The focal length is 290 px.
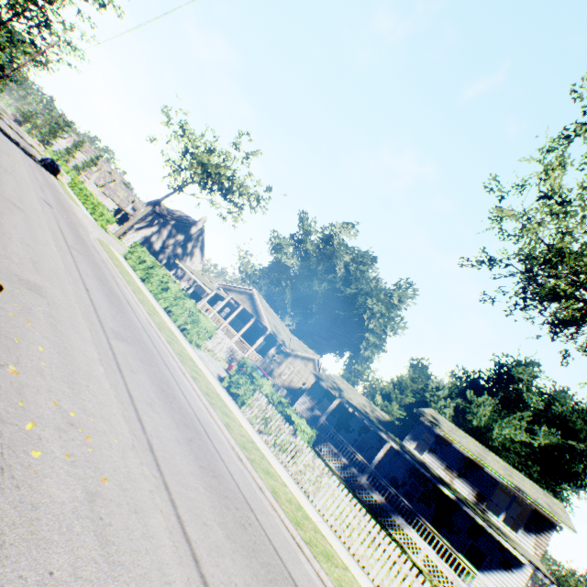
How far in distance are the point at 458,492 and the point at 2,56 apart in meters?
97.2

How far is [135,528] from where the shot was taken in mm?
3854

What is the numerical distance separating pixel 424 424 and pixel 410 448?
2.44 metres

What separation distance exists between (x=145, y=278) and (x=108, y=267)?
581 centimetres

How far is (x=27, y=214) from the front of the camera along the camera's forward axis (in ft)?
41.3

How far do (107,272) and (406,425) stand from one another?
164 feet

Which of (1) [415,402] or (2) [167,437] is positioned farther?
(1) [415,402]

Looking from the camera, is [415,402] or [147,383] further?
[415,402]

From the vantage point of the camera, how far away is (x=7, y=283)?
6.47 metres

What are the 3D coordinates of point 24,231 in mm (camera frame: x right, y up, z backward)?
(-9444, 2172, -10297)

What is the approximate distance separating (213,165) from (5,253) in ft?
112

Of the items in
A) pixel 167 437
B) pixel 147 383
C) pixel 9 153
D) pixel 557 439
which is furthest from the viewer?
pixel 557 439

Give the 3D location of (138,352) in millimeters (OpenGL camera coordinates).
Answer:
(-4966, -1890, -9375)

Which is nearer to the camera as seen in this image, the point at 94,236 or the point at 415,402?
the point at 94,236

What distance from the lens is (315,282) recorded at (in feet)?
208

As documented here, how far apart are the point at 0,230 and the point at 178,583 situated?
10.3 meters

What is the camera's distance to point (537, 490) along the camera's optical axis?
23.4 m

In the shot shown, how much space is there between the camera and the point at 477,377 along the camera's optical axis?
48406 millimetres

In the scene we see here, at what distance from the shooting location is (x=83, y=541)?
3.20 m

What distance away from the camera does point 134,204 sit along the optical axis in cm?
5700

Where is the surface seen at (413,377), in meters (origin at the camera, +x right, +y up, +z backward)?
(18.01, -12.63, -44.16)

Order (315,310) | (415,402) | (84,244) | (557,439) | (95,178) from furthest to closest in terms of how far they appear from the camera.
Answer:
(95,178), (315,310), (415,402), (557,439), (84,244)

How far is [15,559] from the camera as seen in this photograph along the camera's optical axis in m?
2.60
